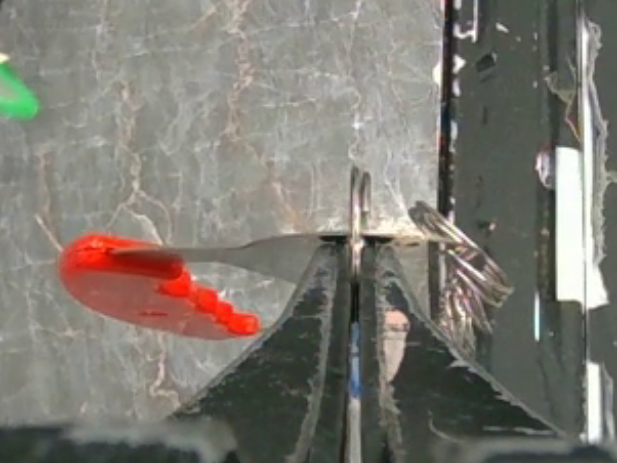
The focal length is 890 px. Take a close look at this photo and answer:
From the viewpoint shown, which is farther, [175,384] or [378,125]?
[378,125]

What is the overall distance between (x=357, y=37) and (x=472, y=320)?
0.455ft

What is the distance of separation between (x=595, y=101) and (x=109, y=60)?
22.1 centimetres

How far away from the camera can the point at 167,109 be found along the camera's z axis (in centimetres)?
39.6

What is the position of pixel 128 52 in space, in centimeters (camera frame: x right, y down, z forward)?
(-8.1, -8.2, 40.2)

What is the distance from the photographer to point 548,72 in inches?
15.80

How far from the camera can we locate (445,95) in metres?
0.40

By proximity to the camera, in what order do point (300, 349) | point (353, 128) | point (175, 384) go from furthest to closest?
point (353, 128) → point (175, 384) → point (300, 349)

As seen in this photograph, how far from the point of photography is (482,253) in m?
0.38

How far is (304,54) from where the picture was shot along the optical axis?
403 millimetres

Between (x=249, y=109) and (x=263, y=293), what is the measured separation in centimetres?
8.4

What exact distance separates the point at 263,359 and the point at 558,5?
1.169 feet

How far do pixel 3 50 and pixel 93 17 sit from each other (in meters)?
0.04

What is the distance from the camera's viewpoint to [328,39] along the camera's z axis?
1.328 feet

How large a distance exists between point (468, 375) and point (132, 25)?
0.34 m

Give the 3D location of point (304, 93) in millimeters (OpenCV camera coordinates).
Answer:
(-1, -63, 398)

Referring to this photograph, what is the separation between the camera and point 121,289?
180mm

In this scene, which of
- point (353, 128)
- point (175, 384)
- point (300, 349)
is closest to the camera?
point (300, 349)

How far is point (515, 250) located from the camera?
1.255 feet

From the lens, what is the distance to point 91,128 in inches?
15.47

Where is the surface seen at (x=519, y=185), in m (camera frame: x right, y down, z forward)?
(0.094, -0.021, 0.389)
